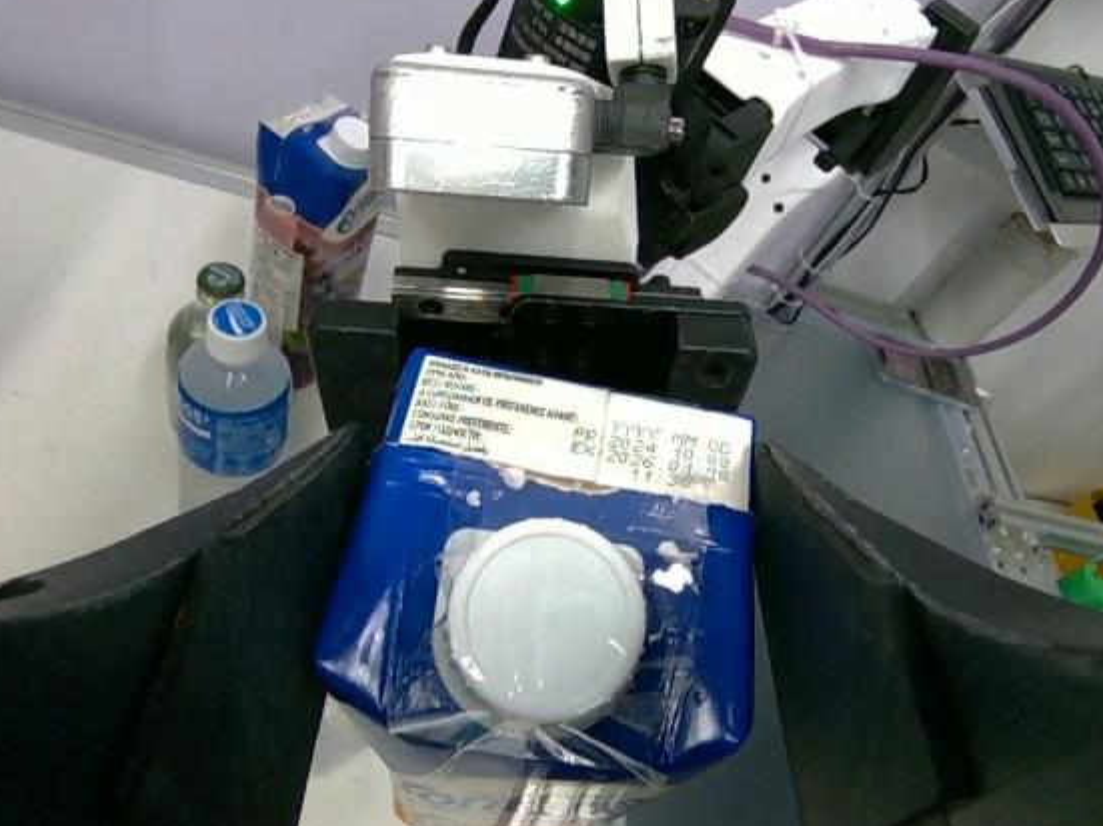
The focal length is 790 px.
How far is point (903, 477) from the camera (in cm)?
84.9
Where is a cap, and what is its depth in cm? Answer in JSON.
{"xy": [547, 615], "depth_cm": 11.1}
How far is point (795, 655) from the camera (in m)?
0.114
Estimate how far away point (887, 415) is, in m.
0.905
